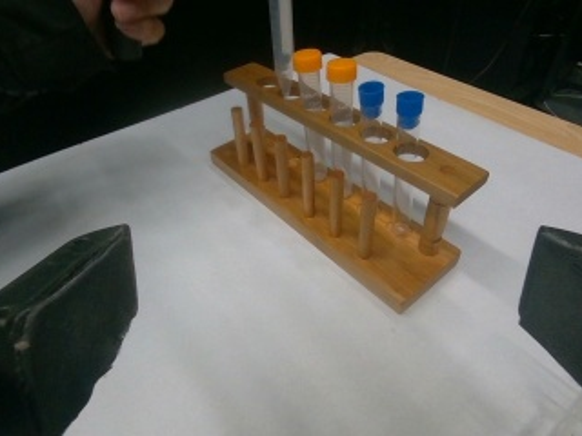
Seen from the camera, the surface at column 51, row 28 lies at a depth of 0.253 m.
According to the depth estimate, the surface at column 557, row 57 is 1.349 m from the camera.
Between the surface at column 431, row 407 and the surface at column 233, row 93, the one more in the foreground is the surface at column 431, row 407.
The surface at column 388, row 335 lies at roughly 0.256 m from the camera.
